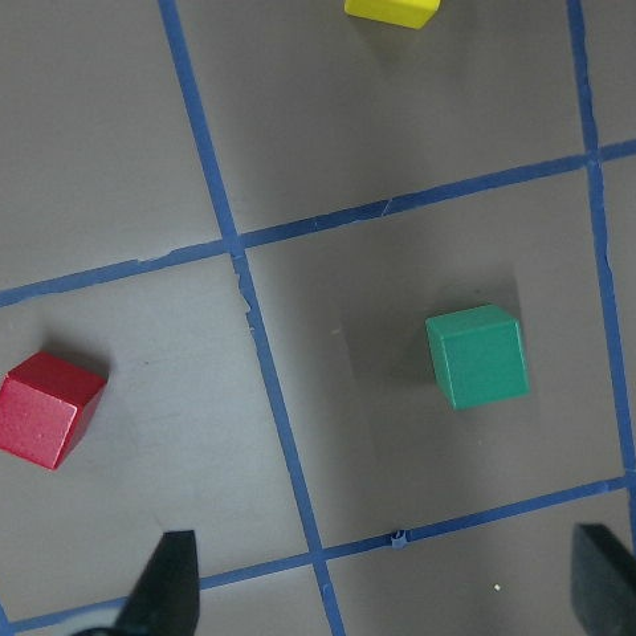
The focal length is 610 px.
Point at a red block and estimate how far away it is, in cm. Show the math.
Location: (47, 398)
Edge pixels: (21, 458), (63, 361)
Size in pixels = √((63 - 21)² + (458 - 361)²) = 106 px
Real size ≈ 6.6 cm
Depth = focal length · real size / size in pixels = 610 · 6.6 / 106 = 38.0 cm
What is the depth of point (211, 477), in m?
0.438
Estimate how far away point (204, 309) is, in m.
0.412
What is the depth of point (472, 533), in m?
0.457
